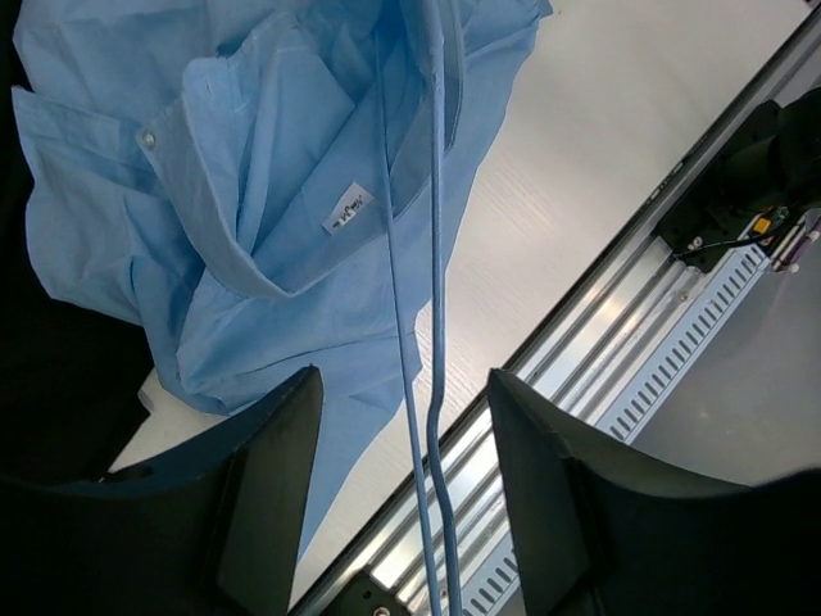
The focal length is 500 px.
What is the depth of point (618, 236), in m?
0.479
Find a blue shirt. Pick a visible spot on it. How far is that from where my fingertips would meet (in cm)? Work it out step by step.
Where the fingertips would meet: pixel (406, 377), depth: about 14.9 cm
Blue shirt: pixel (270, 256), depth: about 31.2 cm
Forward = object depth - fingertip depth = 31.2 - 14.9 = 16.3 cm
Right of the fingertips: about -8.7 cm
Down from the fingertips: about -5.5 cm
Straight-line distance = sqrt(forward^2 + right^2 + down^2) = sqrt(16.3^2 + (-8.7)^2 + (-5.5)^2) = 19.3 cm
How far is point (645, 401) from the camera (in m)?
0.470
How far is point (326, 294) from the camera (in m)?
0.322
